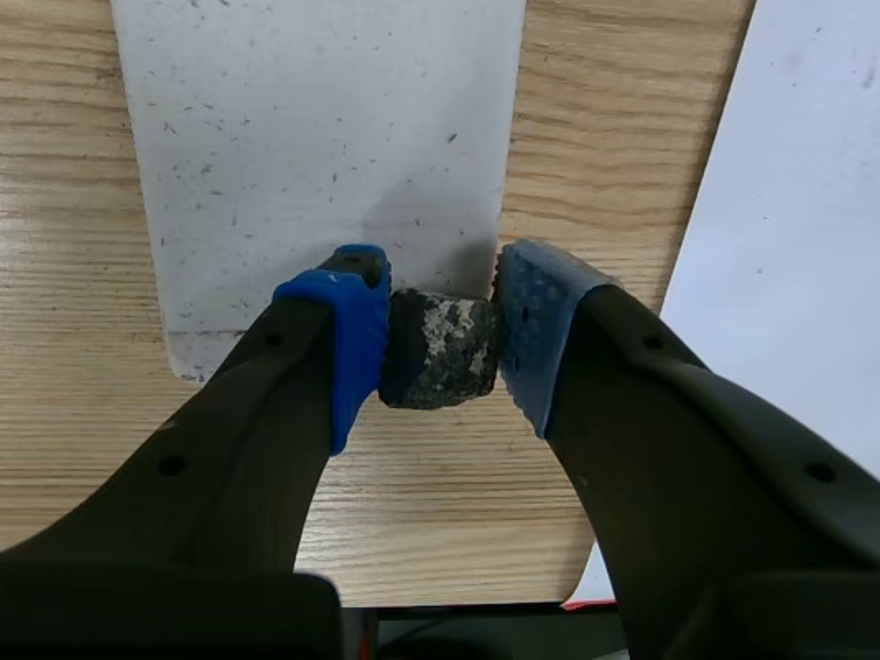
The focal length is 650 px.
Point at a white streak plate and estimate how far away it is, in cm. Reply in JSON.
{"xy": [316, 84], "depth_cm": 9.7}
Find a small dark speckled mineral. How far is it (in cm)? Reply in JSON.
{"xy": [436, 348], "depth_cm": 12.5}
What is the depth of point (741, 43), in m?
0.11
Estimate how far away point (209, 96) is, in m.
0.10
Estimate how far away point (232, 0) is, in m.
0.09
